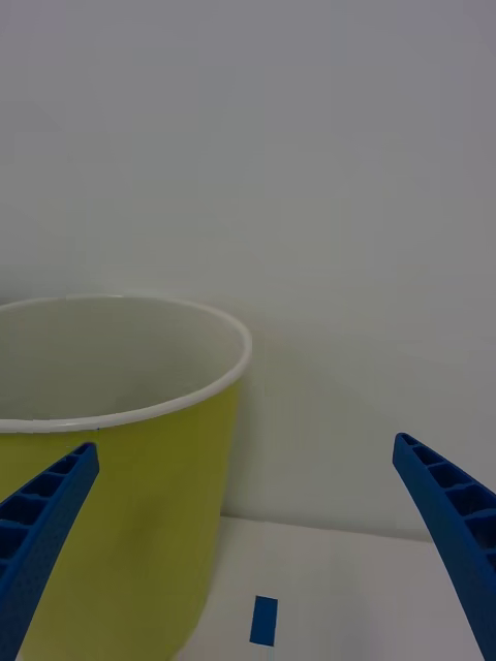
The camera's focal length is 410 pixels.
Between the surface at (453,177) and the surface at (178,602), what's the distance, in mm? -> 359
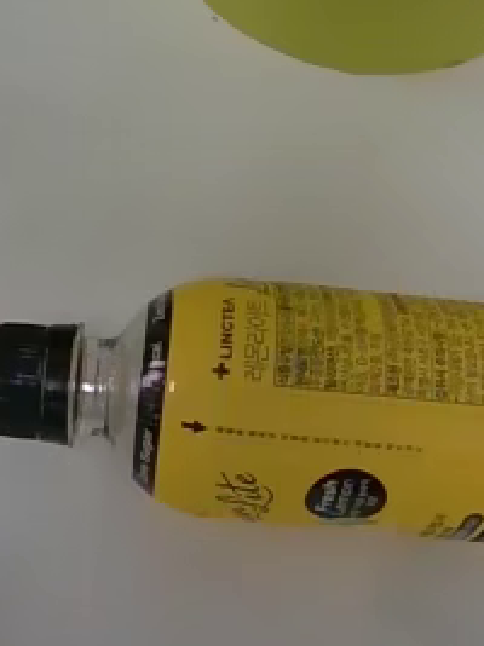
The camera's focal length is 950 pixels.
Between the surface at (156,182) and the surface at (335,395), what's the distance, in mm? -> 117
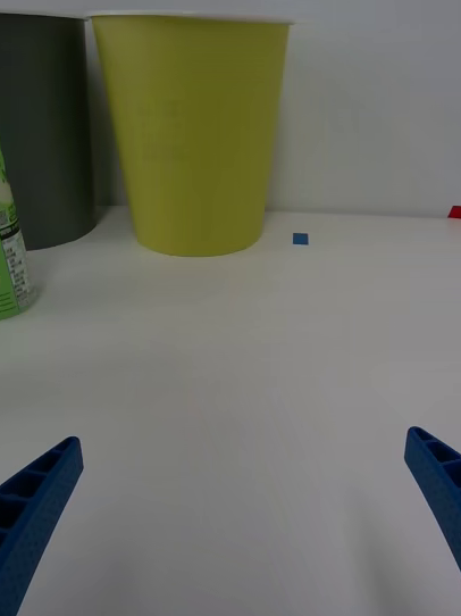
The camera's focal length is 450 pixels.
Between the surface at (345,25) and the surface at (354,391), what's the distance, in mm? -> 449
